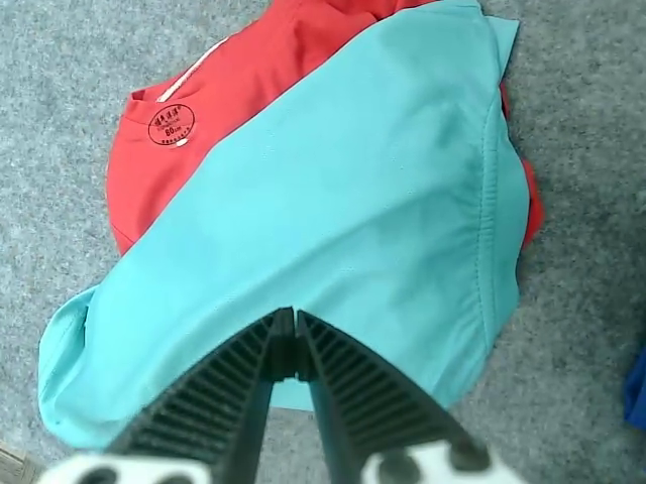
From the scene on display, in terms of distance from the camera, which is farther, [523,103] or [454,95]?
[523,103]

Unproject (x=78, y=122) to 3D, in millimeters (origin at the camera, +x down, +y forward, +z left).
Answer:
(-80, 302, 160)

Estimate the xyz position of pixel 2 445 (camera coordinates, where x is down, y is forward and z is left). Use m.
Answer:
(0.137, 0.307, 0.217)

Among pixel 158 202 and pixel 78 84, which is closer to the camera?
pixel 158 202

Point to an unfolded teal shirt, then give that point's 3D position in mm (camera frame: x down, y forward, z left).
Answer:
(333, 222), at (-10, 214, -6)

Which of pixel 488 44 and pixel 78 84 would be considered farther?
pixel 78 84

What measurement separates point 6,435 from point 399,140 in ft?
1.051

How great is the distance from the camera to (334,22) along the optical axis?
240 millimetres

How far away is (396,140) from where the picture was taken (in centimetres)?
21.3

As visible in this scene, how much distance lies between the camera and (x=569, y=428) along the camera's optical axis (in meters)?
0.256

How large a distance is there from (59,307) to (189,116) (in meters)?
0.156

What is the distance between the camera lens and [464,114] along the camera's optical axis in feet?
0.724

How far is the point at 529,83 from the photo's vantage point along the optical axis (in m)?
0.259

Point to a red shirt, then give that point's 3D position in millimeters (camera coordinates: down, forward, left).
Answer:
(223,91), at (-83, 248, 53)

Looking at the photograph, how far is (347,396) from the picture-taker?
0.093 metres

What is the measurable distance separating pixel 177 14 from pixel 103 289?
0.178 m

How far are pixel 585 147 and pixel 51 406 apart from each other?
339 millimetres

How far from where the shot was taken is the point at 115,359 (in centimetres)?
23.2

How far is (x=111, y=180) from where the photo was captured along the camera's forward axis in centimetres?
28.2
